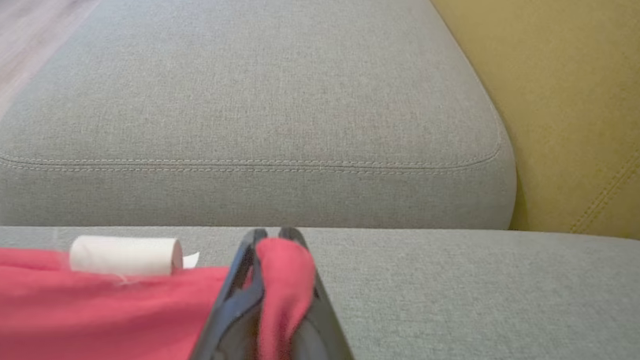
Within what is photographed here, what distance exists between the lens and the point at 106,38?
45.8 centimetres

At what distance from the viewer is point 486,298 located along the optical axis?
0.229 metres

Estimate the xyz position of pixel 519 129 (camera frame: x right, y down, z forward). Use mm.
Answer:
(209, -52, 443)

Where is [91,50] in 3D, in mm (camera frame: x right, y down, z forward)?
(-270, -155, 438)

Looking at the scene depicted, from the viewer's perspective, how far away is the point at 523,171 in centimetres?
43.4

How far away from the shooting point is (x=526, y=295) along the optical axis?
23.5 centimetres

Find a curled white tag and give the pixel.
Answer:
(125, 255)

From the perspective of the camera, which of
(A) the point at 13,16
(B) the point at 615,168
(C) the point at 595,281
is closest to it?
(C) the point at 595,281

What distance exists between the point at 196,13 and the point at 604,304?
507mm

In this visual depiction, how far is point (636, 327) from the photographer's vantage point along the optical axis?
225 mm

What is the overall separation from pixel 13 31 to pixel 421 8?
1.467 metres

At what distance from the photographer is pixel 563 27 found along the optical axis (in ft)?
1.287

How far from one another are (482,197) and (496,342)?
0.204 m

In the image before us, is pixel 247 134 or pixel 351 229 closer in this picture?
pixel 351 229

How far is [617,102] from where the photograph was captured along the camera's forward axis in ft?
1.107

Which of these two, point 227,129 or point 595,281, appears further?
point 227,129

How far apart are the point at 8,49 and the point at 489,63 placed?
1.467 metres

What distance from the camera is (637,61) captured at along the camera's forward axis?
320 mm
